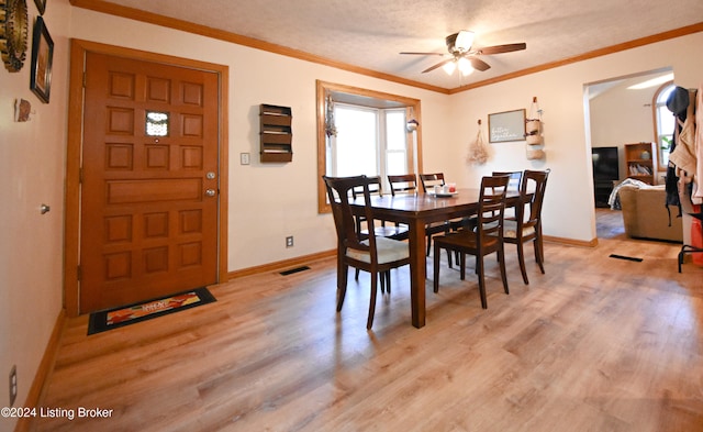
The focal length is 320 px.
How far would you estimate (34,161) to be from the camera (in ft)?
5.24

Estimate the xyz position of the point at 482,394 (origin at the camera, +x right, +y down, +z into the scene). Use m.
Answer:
(0.60, 0.81, 1.45)

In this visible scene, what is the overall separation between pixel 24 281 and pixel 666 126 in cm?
1118

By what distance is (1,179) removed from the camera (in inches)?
43.3

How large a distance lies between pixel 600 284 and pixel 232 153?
3.60m

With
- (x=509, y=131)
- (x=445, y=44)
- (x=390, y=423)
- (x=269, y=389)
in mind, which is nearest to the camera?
(x=390, y=423)

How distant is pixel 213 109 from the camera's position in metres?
3.00

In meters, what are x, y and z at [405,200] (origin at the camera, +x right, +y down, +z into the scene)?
(0.46, -0.13, 2.71)

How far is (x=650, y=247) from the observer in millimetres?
3979

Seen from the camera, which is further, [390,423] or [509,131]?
[509,131]

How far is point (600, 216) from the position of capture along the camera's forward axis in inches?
268

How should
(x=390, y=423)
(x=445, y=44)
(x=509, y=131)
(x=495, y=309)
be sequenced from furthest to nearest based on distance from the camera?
(x=509, y=131) > (x=445, y=44) > (x=495, y=309) > (x=390, y=423)

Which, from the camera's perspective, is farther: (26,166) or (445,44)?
(445,44)

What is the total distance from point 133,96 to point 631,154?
1038cm

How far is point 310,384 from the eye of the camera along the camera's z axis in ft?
5.12

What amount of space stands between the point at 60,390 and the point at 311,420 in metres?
1.26

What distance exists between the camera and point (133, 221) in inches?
103

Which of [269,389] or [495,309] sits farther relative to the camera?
[495,309]

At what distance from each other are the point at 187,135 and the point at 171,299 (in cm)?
144

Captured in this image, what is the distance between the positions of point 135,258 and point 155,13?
2.09m

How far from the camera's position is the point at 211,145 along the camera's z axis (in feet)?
9.82

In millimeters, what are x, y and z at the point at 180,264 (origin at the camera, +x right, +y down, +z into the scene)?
(-1545, 437, 2873)

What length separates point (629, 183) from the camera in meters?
4.94
